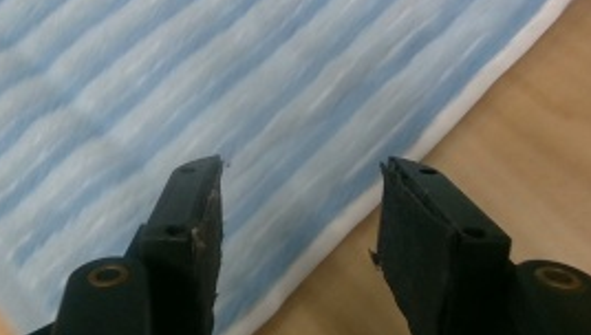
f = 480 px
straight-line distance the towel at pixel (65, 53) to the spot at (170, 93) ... 1.8 inches
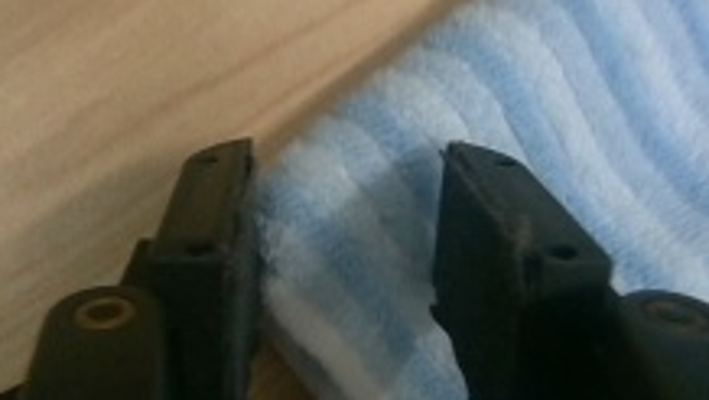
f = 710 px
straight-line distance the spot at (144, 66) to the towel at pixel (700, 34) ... 3.8 inches
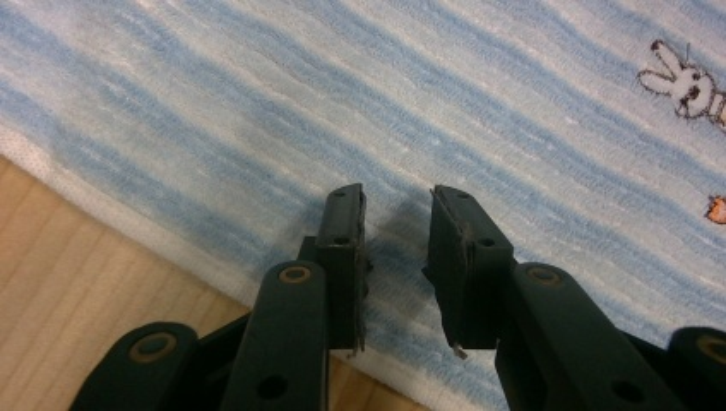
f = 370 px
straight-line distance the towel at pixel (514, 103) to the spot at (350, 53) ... 2.5 inches
